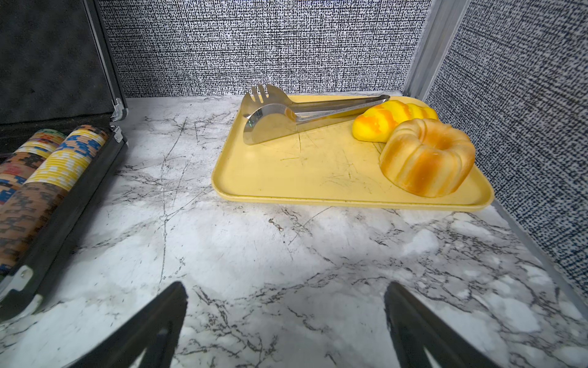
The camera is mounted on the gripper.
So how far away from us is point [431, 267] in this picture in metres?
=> 0.177 m
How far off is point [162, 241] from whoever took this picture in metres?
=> 0.197 m
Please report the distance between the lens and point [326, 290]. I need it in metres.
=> 0.166 m
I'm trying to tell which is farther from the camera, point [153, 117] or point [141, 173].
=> Point [153, 117]
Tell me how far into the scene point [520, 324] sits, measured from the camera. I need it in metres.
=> 0.149 m
